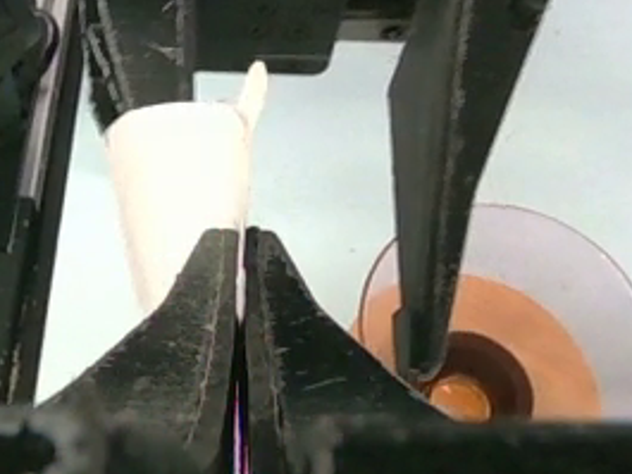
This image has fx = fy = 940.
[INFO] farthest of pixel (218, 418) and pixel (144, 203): Pixel (144, 203)
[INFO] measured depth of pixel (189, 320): 10.4 cm
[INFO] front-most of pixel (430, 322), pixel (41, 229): Pixel (430, 322)
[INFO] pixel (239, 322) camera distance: 10.8 cm
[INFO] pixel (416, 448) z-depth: 3.5 cm
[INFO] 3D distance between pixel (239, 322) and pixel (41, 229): 53.4 cm
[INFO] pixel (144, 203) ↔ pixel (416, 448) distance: 14.3 cm
